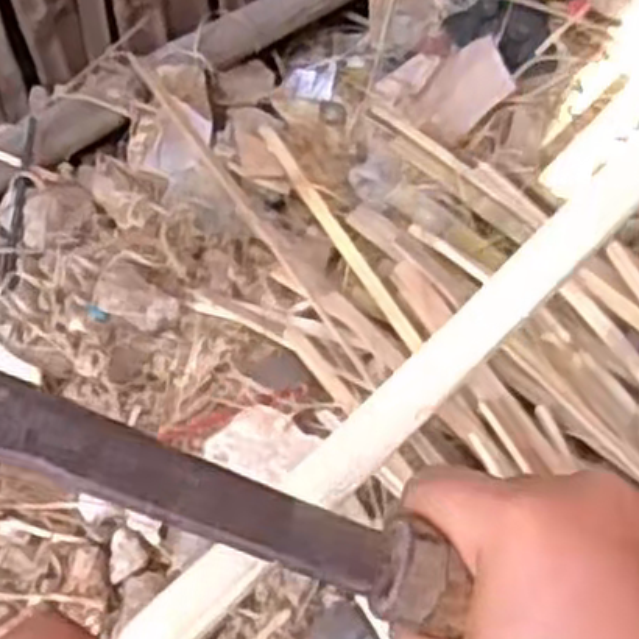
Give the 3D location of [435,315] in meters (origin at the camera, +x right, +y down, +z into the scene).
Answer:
(0.090, -0.003, 0.877)

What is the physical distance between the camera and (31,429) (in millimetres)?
316

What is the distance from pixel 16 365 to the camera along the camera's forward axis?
87.7 cm

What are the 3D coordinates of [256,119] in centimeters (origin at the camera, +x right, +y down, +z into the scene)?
(-5.8, -18.4, 104.9)

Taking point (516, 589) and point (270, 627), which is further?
point (270, 627)

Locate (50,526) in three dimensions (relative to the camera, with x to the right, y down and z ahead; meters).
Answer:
(-0.192, 0.148, 0.823)

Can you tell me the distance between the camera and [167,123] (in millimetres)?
1013

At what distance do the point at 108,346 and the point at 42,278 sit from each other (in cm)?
8.1

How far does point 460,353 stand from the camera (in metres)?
0.360

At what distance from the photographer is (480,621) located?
32.1cm

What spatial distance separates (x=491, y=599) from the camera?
320 millimetres

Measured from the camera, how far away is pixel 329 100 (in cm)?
111.1

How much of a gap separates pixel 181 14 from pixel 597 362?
0.510m

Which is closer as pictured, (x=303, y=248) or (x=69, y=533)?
(x=69, y=533)

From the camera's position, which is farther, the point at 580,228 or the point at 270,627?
the point at 270,627

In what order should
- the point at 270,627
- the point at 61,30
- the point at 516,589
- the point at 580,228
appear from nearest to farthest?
the point at 516,589 < the point at 580,228 < the point at 270,627 < the point at 61,30

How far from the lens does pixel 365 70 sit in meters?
1.131

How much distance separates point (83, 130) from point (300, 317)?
26.1cm

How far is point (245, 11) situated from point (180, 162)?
0.576 ft

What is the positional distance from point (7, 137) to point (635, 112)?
1.894 feet

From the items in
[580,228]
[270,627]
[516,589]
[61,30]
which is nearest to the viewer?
[516,589]

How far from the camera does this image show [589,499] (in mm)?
320

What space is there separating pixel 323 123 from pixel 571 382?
38.1 cm
